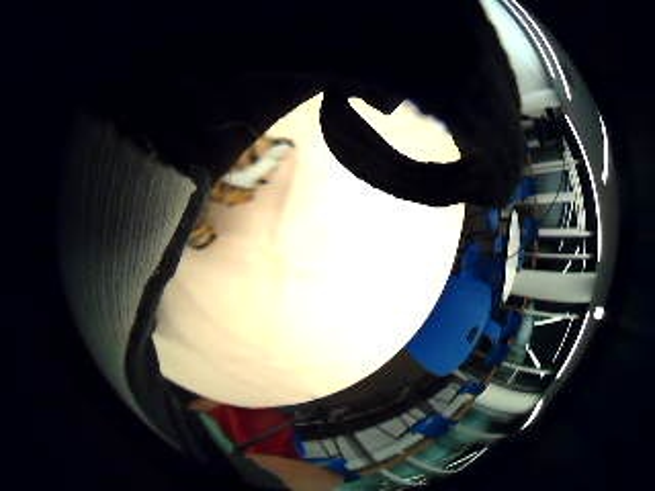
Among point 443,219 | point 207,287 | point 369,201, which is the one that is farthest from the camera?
point 443,219

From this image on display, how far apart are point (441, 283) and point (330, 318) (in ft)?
1.12

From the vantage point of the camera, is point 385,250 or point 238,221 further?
point 385,250

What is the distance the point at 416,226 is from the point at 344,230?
6.83 inches

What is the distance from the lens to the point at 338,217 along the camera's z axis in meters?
0.23

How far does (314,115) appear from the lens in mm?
202

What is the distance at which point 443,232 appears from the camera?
35.3cm

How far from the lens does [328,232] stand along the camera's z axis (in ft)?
0.75

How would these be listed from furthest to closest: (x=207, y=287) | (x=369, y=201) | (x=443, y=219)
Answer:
1. (x=443, y=219)
2. (x=369, y=201)
3. (x=207, y=287)

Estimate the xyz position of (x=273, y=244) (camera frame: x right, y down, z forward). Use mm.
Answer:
(-80, 11, 200)

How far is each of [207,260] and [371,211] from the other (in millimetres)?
258

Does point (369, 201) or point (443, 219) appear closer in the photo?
point (369, 201)

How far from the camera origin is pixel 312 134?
0.20m

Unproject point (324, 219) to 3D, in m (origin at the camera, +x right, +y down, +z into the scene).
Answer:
(-0.012, -0.024, 0.226)

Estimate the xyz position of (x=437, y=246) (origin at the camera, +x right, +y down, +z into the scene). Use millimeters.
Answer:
(265, 26, 345)

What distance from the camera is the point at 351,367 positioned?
267 mm

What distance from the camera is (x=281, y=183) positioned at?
196 millimetres

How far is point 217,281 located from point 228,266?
0.087 ft

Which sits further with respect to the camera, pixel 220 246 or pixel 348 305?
pixel 348 305

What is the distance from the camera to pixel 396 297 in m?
0.30

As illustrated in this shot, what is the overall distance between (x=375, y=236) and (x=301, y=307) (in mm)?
170

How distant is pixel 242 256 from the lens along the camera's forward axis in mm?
184

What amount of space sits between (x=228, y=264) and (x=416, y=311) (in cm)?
41.4
